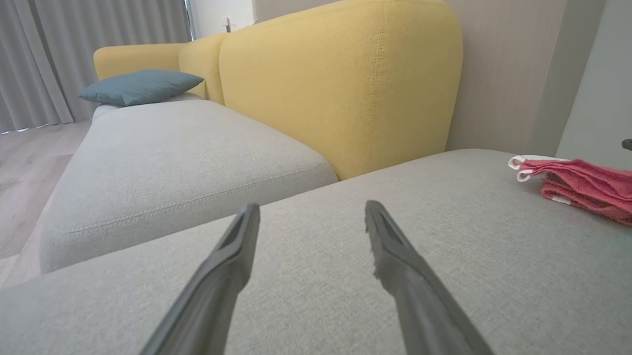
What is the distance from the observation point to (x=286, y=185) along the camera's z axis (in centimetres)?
54.9

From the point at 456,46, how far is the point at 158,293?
2.369ft

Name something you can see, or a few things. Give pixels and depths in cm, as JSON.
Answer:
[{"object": "blue-grey pillow", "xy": [141, 86], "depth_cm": 131.4}, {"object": "yellow backrest", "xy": [344, 81], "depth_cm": 59.1}]

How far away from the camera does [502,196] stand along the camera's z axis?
352 mm

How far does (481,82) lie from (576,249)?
51.8 centimetres

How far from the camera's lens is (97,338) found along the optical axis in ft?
0.58

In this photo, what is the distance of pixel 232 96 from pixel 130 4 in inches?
97.47

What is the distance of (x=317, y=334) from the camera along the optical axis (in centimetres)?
17.8

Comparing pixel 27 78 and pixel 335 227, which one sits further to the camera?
pixel 27 78

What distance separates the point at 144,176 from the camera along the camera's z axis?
0.49 metres

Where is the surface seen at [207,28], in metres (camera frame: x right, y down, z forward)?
(-0.972, -1.340, 2.403)

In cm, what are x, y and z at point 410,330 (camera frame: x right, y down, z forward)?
(2.4, 3.9, 6.7)

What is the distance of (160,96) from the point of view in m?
1.36

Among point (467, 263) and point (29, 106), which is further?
point (29, 106)

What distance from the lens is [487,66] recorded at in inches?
24.84

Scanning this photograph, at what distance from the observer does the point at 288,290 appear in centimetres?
21.3

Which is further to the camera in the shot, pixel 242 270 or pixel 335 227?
pixel 335 227

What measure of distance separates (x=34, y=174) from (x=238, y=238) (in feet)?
6.82
